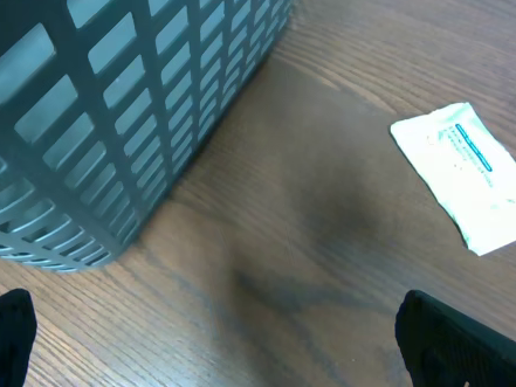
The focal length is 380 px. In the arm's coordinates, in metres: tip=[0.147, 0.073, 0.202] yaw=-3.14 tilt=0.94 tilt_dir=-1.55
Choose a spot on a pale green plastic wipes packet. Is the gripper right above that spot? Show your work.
Pale green plastic wipes packet: at (496, 205)
Going straight down, the gripper lands at: (218, 354)
Gap right in the image: about 0.232 m
Gap up in the image: about 0.113 m
Image right, in the arm's axes = (cos(yaw), sin(yaw)) = (cos(-3.14), sin(-3.14)) = (-1.000, -0.002)
Image up, in the arm's axes = (-sin(yaw), cos(yaw)) = (0.002, -1.000)
Move = gap right * image right + gap up * image up = 0.232 * (-1.000, -0.002) + 0.113 * (0.002, -1.000) = (-0.232, -0.113) m
New position = tip + move = (0.147, 0.073) + (-0.232, -0.113) = (-0.085, -0.040) m
Length of the move = sqrt((-0.232)^2 + (-0.113)^2) = 0.258 m
Lined up (within 0.02 m)? 0.258 >= 0.02, so no
